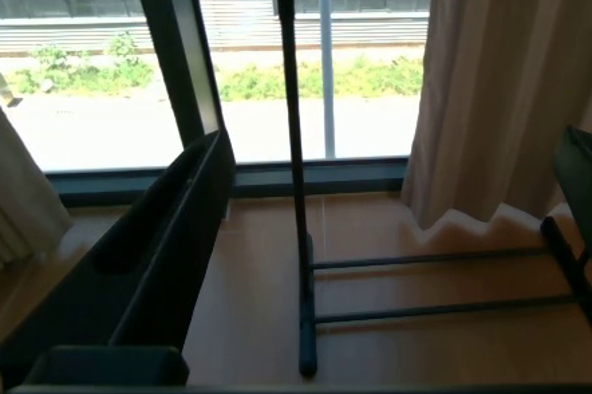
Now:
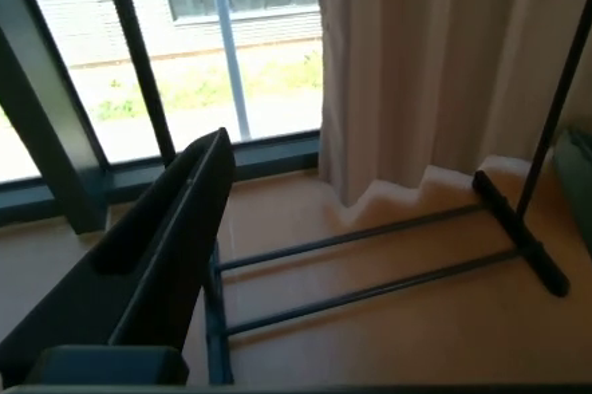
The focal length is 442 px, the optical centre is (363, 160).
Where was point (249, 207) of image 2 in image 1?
[339, 218]
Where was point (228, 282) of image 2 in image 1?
[318, 279]
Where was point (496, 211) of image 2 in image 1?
[559, 256]
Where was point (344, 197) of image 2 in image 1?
[422, 220]
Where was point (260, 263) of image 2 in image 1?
[345, 268]
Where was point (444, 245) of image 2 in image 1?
[506, 280]
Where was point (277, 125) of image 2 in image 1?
[372, 148]
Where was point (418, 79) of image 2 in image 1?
[505, 134]
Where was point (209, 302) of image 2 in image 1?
[304, 294]
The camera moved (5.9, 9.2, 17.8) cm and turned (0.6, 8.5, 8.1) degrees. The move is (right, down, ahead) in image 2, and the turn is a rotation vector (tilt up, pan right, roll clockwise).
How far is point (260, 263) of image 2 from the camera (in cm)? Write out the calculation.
Match in image 1: (345, 268)
Lens distortion: small
With the camera's turn undone = (345, 268) rotated by (-0.6, -8.5, -8.1) degrees = (295, 281)
Shift in x = 295 − 260 = 35 px
Pixels from centre = 295 − 363 = -68 px
Depth = (focal length × move right − pixels from centre × move ahead) / shift = (442 × 5.9 − (-68) × 17.8) / 35 = (2607.8 − (-1210.4)) / 35 = 3818.2 / 35 = 109.1 cm
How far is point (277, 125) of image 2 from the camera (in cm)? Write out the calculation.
Match in image 1: (372, 148)
Lens distortion: small
With the camera's turn undone = (372, 148) rotated by (-0.6, -8.5, -8.1) degrees = (305, 156)
Shift in y = 156 − 125 = 31 px
Pixels from centre = 156 − 160 = -4 px
Depth = (focal length × move down − pixels from centre × move ahead) / shift = (442 × 9.2 − (-4) × 17.8) / 31 = (4066.4 − (-71.2)) / 31 = 4137.6 / 31 = 133.5 cm
